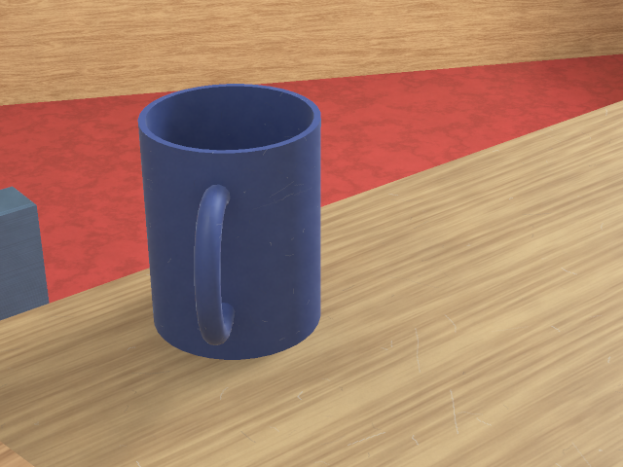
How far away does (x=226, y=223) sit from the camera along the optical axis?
462 millimetres

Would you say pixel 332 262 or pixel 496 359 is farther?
pixel 332 262

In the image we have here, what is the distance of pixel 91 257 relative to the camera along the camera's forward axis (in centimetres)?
215.1

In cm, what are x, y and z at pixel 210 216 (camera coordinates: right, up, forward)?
(-3.8, 0.6, 43.4)

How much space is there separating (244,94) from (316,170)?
0.06 m

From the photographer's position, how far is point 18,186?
242.3 centimetres

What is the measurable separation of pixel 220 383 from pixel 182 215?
0.07 meters

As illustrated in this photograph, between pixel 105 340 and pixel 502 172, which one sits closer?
pixel 105 340

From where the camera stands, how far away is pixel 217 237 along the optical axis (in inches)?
17.07

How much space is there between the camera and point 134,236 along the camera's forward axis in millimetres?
2222

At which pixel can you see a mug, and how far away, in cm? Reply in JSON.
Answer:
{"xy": [251, 208], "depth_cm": 46.0}

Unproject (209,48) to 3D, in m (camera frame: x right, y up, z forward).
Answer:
(-0.255, 0.464, 2.882)

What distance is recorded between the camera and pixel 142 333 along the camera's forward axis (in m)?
0.51

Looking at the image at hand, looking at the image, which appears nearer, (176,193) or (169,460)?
(169,460)

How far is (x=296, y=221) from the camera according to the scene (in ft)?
1.56

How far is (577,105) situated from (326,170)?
72.4cm

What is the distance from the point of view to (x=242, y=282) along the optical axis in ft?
1.56

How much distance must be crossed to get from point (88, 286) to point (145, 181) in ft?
5.30
